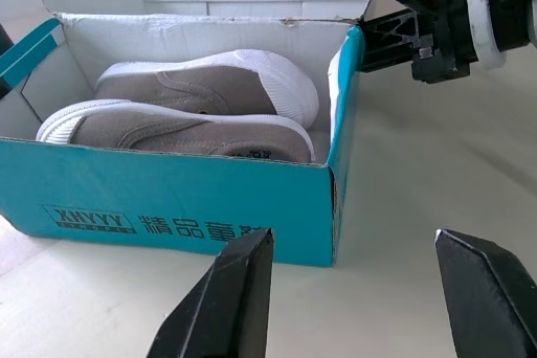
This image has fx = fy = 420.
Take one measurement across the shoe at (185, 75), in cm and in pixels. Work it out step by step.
Physical size ≈ 13.6 cm
Endpoints: (113, 66), (316, 93)
Size in the image = √((316 − 113)² + (93 − 66)²) = 205 px
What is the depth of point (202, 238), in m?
0.231
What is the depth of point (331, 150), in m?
0.180
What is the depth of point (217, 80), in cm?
25.4
